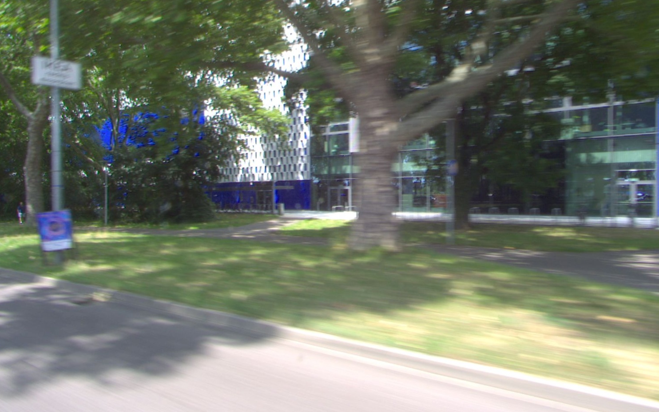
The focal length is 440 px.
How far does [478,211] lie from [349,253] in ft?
84.9

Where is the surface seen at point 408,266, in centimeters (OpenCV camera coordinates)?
(158, 116, 858)

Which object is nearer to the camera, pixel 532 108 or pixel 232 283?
pixel 232 283

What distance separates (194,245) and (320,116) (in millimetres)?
12750

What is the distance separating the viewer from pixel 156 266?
30.4ft

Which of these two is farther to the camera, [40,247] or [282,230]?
[282,230]

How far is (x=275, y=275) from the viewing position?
7934 mm

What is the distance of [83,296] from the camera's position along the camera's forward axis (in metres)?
7.72

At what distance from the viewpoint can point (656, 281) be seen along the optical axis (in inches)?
317

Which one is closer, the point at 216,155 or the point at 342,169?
the point at 216,155

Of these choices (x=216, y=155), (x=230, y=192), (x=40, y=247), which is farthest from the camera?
(x=230, y=192)

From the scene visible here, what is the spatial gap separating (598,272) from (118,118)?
41.1m

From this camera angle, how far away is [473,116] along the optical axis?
26.5 m

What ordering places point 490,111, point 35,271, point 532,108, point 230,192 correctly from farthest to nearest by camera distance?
point 230,192
point 490,111
point 532,108
point 35,271

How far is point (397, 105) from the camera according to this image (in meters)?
10.5

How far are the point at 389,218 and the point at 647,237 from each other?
1258 cm

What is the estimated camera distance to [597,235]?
58.2ft

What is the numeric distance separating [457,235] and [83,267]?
1451cm

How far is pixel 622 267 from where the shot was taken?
993 centimetres

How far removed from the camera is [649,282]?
26.0 ft

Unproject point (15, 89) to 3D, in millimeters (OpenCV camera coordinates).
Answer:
(-14238, -5098, 21083)

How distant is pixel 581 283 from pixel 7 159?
5549 cm

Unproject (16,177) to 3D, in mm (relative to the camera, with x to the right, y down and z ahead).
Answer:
(-30778, -2734, 45811)
